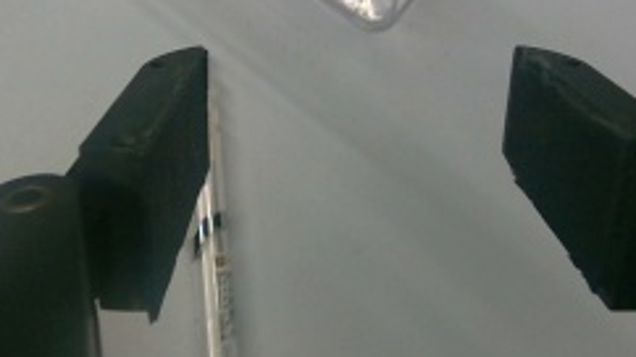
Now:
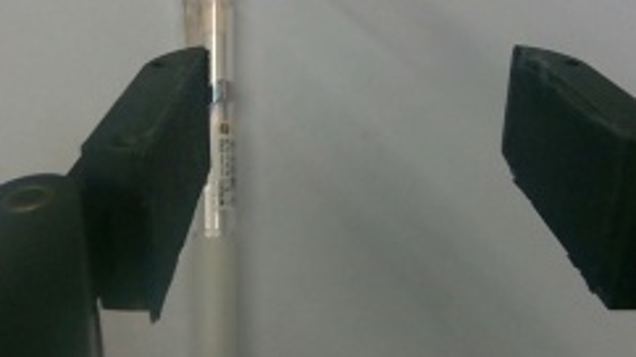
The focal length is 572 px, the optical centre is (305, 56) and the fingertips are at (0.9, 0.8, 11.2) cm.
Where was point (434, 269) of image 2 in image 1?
out of view
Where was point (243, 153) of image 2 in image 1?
[239, 280]
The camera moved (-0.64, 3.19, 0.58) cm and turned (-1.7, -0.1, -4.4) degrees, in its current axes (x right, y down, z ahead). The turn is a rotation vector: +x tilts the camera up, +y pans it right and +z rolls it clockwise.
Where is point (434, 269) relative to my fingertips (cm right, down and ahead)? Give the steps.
Same point in image 1: out of view, so can't triangulate
Depth ~ 15.4 cm
Right of the camera = (x - centre x) * depth / focal length = (434 - 305) * 15.4 / 572 = 3.5 cm
Down from the camera = (y - centre y) * depth / focal length = (269 - 56) * 15.4 / 572 = 5.7 cm
Offset = (right, down, depth) - fingertips = (3.5, 5.7, 15.4) - (0.9, 0.8, 11.2) = (2.6, 4.9, 4.2) cm
Would the fingertips close on that exact spot? no
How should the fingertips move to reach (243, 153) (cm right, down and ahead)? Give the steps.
Same point in image 1: (239, 280)
Lens distortion: small
With the camera's turn undone = (239, 280) rotated by (1.7, 0.1, 4.4) degrees = (225, 255)
Shift in y = 255 - 153 = 102 px
Pixels from centre = 255 - 56 = 199 px
Depth = (focal length * move down - pixels from centre * move ahead) / shift = (572 * 3.19 - 199 * 0.58) / 102 = (1824.68 - 115.42) / 102 = 1709.26 / 102 = 16.8 cm
Right of the camera = (x - centre x) * depth / focal length = (243 - 305) * 16.8 / 572 = -1.8 cm
Down from the camera = (y - centre y) * depth / focal length = (153 - 56) * 16.8 / 572 = 2.8 cm
Offset = (right, down, depth) - fingertips = (-1.8, 2.8, 16.8) - (0.9, 0.8, 11.2) = (-2.7, 2.0, 5.6) cm
Would the fingertips close on that exact spot? no
